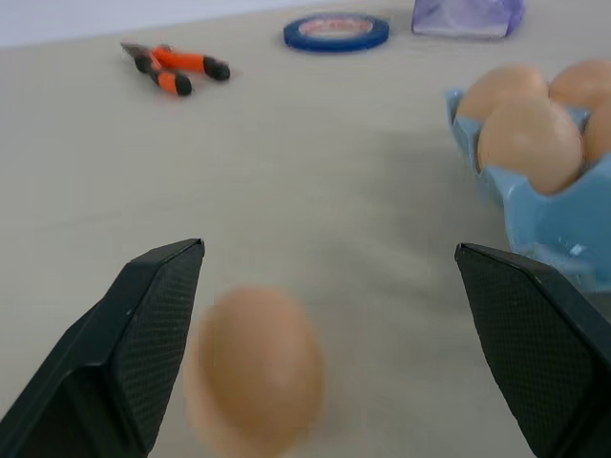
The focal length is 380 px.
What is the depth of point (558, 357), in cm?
6.3
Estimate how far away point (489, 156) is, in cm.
17.3
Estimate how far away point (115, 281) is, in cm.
7.1
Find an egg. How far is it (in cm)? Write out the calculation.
Position in the image: (531, 138)
Opposite edges: (485, 121), (582, 161)
Apparent size = √((582 − 485)² + (161 − 121)²) = 105 px
True size ≈ 4.5 cm
Depth = focal length × true size / apparent size = 380 × 4.5 / 105 = 16.3 cm
